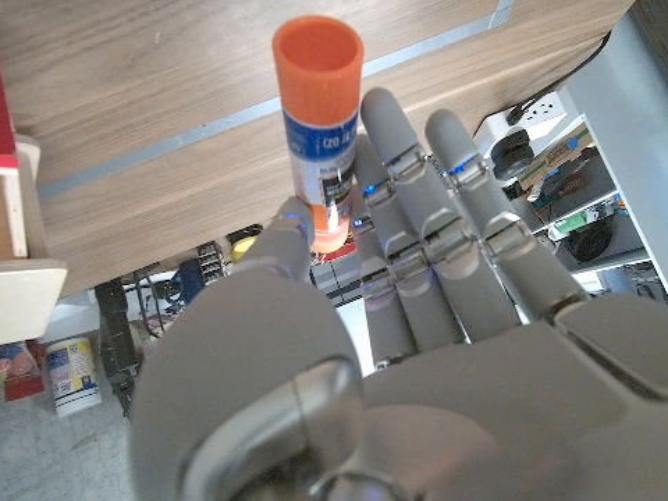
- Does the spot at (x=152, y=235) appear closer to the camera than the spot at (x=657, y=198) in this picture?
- yes
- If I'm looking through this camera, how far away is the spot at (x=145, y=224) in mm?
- 483 millimetres
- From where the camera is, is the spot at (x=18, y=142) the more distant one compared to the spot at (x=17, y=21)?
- yes
